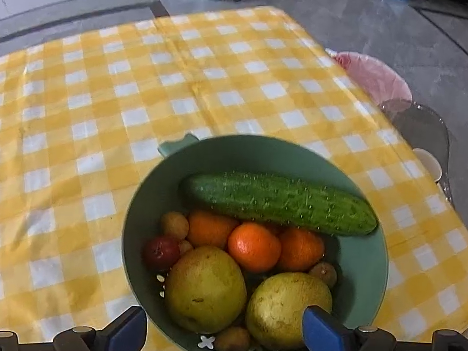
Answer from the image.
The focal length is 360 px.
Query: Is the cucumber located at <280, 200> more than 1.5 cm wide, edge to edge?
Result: yes
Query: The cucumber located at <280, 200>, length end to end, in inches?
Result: 6.2 in
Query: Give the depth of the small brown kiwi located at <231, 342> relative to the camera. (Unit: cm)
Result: 26.3 cm
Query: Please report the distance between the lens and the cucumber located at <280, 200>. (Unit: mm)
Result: 268 mm
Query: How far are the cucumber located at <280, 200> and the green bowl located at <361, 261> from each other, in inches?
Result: 3.4 in
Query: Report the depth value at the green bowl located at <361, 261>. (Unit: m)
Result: 0.281 m
